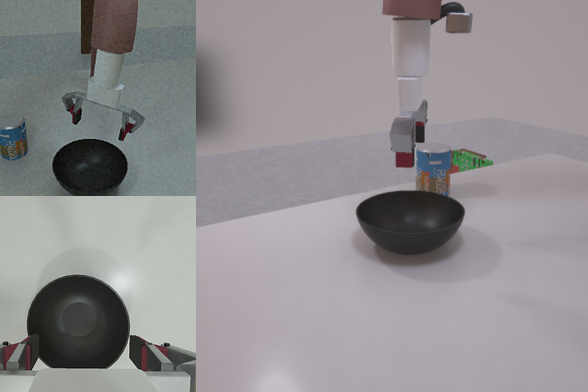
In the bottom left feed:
depth of the bowl near 79,323	321 millimetres
farther of the point at 43,347 and the point at 161,318	The point at 161,318
Euclidean distance the point at 69,243 to the bowl near 79,323	168 millimetres
the point at 28,243 depth estimate	311 millimetres
